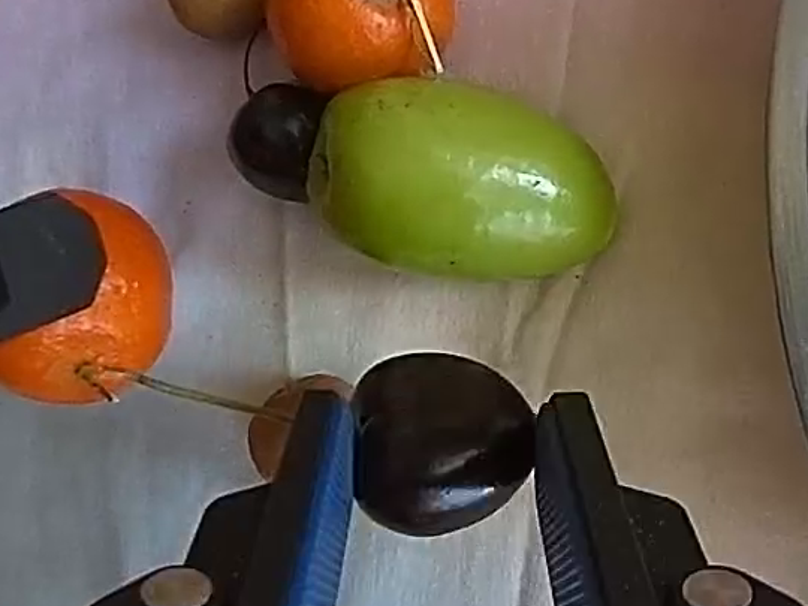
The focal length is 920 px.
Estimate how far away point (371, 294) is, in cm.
19.0
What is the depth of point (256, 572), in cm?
8.4
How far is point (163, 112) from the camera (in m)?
0.215
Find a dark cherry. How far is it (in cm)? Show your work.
Location: (445, 427)
Edge pixels: (442, 353), (442, 533)
Apparent span = 533 - 353 = 180 px
Real span ~ 2.6 cm
Distance = focal length * real span / apparent span = 920 * 2.6 / 180 = 13.3 cm
